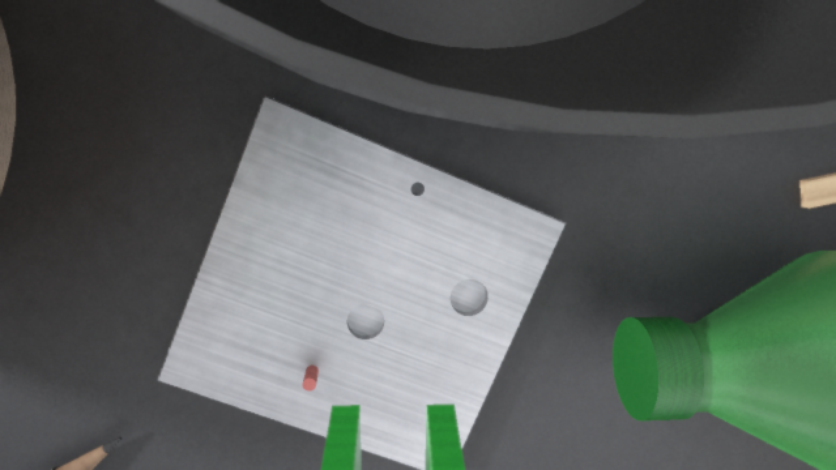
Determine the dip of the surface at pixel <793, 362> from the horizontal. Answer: 36 deg
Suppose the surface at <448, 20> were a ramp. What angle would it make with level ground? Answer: 0 deg
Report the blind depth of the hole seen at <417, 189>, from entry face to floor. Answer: 0.006m
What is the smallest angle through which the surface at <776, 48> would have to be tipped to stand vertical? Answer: 9 deg
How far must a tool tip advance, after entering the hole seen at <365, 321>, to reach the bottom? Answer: 0.004m
